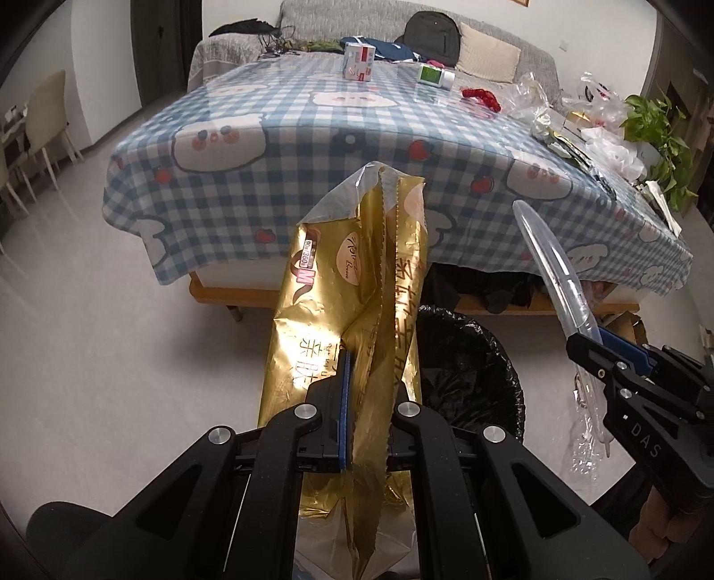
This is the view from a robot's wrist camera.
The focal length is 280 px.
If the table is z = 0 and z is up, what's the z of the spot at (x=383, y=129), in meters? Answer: 0.000
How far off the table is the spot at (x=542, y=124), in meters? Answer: 0.031
